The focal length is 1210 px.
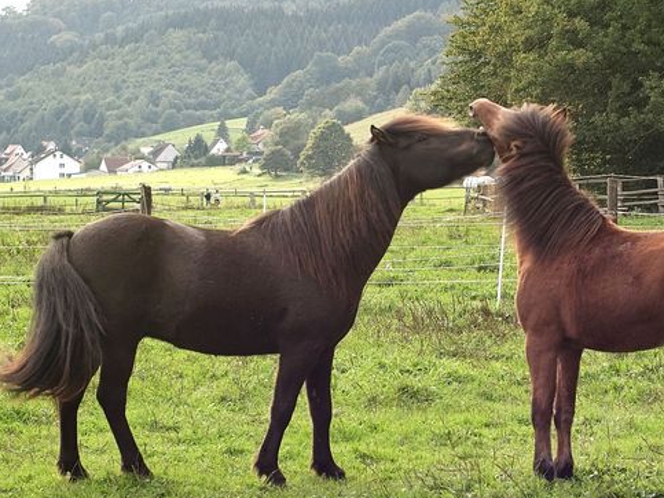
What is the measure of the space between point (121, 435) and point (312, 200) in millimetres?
1821

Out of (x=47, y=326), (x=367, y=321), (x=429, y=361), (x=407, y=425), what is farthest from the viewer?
(x=367, y=321)

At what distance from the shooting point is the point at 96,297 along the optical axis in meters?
7.22

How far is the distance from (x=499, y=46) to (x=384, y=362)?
23.0 m

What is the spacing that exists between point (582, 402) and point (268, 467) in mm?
3528

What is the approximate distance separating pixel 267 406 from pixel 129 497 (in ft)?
9.40

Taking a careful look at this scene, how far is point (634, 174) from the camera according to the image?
108 feet

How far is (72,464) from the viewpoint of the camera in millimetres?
7460

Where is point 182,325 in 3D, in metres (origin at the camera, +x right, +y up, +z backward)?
(-0.89, -0.46, -7.38)

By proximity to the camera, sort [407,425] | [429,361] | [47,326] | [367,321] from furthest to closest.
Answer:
[367,321], [429,361], [407,425], [47,326]

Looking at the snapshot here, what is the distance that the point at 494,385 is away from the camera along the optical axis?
10.5 m

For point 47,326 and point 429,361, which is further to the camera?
point 429,361

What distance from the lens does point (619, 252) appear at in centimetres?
688

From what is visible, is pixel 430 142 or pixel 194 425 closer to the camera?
pixel 430 142

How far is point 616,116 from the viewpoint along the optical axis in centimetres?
3072

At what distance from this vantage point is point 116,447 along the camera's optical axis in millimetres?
8609

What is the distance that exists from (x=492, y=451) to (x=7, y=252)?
1389 cm

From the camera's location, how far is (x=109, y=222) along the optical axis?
7.33 m

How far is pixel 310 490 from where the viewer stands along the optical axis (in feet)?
23.2

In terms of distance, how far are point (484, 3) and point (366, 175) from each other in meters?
29.3

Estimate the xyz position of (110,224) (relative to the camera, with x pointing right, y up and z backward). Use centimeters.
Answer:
(-130, 14, -732)

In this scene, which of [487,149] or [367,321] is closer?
[487,149]

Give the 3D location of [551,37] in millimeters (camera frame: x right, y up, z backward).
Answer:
(5668, 5449, -30886)
